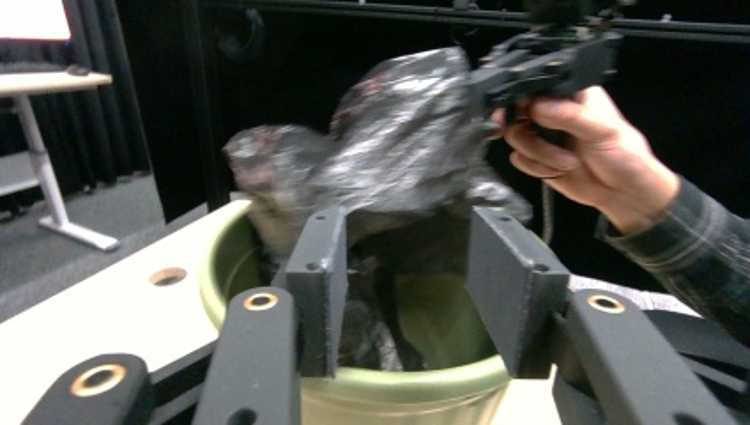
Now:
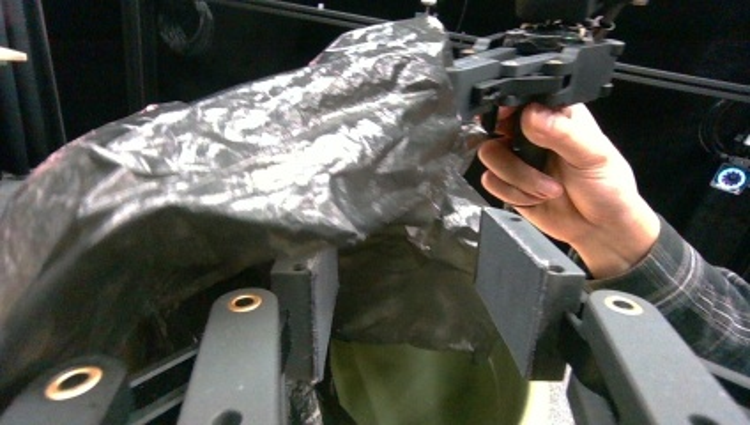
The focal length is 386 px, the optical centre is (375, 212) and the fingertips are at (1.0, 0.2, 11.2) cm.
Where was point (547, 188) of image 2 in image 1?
[567, 161]
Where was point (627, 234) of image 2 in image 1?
[645, 195]
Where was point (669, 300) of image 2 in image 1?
[692, 250]
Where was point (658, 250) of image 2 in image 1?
[677, 206]
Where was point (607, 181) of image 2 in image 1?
[618, 151]
